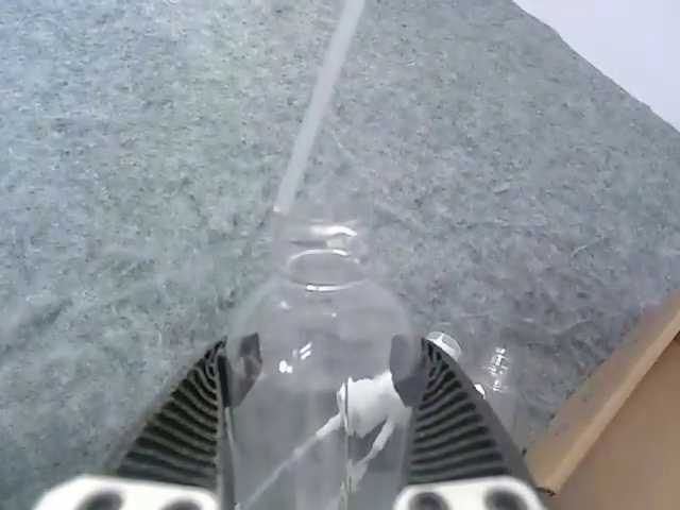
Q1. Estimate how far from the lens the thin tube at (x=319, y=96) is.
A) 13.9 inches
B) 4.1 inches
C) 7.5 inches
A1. A

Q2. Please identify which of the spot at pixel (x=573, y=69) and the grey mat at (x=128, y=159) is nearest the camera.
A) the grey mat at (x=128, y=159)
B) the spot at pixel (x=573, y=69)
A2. A

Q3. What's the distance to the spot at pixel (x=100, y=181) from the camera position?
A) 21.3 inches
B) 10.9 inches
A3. B

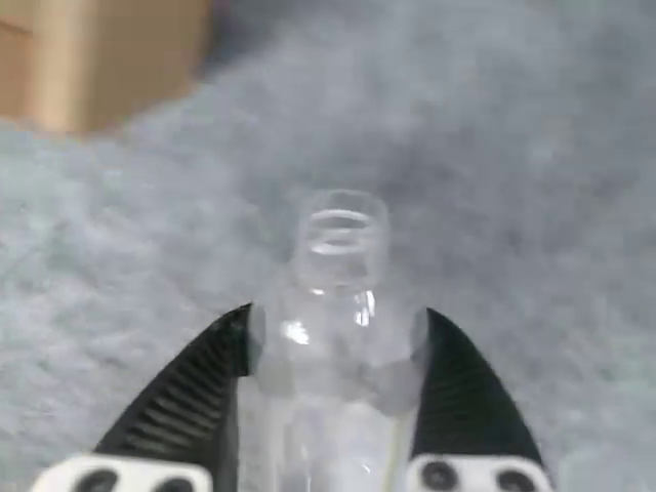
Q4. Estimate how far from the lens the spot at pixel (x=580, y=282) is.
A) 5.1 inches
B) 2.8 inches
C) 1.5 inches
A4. A

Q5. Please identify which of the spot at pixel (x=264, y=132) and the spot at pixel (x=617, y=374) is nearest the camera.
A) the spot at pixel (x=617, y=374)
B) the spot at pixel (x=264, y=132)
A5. B

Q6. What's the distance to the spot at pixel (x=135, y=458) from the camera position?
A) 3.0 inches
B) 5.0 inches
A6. A

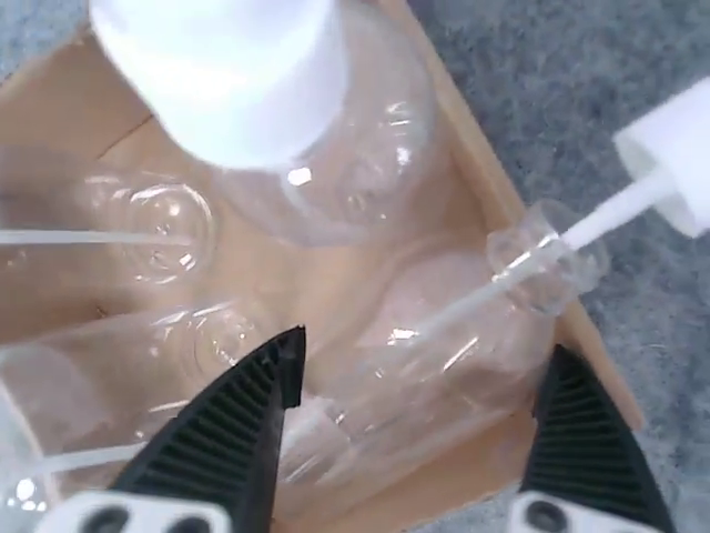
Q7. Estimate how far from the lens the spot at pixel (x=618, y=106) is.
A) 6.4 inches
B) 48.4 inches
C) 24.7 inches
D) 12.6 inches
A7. A

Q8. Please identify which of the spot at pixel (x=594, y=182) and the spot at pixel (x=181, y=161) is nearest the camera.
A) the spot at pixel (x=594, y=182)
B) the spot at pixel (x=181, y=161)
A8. A

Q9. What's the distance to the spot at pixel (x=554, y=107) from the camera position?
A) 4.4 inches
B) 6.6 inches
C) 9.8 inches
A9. B

